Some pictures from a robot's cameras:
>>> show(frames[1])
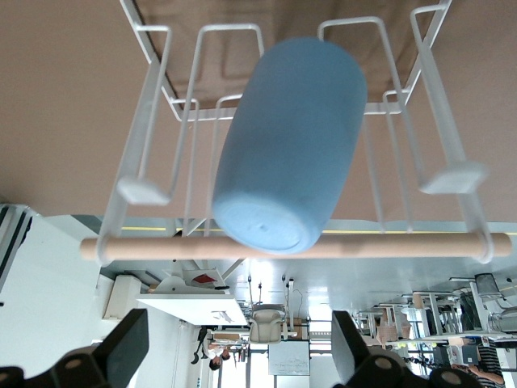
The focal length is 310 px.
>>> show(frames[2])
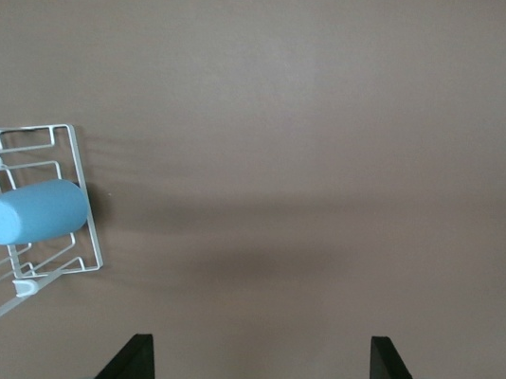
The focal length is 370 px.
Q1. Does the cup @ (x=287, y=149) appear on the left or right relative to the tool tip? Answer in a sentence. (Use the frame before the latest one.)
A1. For the cup @ (x=287, y=149), it's right.

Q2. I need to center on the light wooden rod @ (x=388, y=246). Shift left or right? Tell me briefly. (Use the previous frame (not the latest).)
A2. Right, no doubt.

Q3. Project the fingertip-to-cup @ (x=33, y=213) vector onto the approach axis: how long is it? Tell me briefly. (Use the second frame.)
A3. Approximately 26 centimetres.

